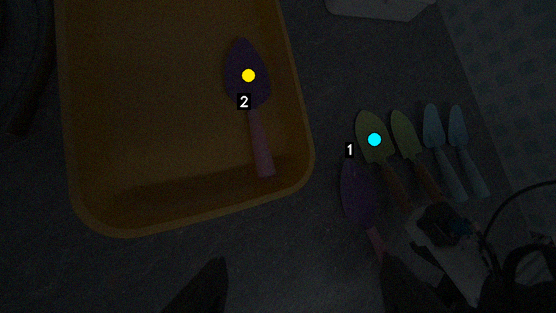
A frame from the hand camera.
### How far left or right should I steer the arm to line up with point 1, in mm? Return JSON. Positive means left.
{"left_mm": -144}

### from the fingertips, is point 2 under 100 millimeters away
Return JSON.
{"estimate": false}

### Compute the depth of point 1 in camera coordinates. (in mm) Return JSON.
{"estimate_mm": 427}

